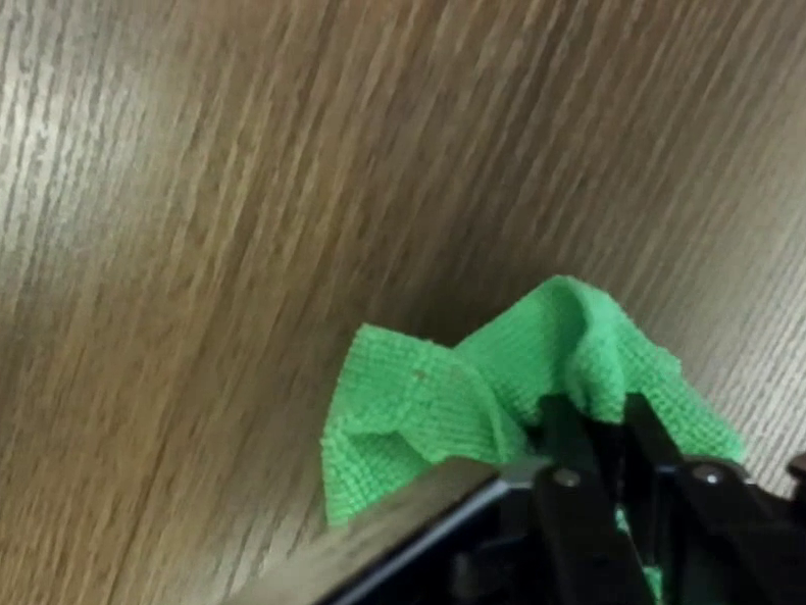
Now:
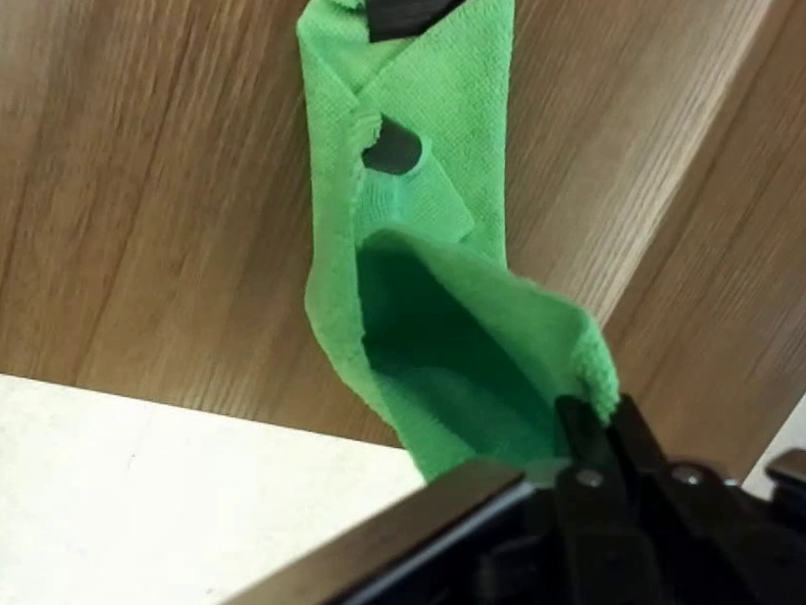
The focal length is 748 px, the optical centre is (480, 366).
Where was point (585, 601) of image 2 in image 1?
on the gripper
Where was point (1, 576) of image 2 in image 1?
out of view
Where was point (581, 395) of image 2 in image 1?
on the gripper
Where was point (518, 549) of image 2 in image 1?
on the gripper
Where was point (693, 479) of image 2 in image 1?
on the gripper
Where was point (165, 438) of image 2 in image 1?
out of view
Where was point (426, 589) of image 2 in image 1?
on the gripper
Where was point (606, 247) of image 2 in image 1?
out of view
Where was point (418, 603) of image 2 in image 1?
on the gripper
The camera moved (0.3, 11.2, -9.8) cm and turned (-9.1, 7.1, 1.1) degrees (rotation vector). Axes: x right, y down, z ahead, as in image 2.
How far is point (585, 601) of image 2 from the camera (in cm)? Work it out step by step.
Same point in image 1: it moves with the camera, so can't triangulate
Estimated depth ≈ 9.0 cm
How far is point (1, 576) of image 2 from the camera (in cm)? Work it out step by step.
Same point in image 1: out of view, so can't triangulate
Estimated depth ≈ 119.2 cm
